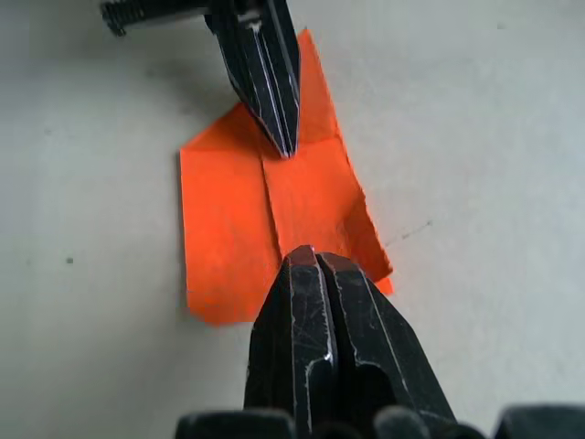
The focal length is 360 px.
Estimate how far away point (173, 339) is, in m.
0.122
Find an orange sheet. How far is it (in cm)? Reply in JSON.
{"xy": [254, 205], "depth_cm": 14.7}
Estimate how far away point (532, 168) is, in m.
0.153
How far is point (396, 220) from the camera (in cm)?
14.3
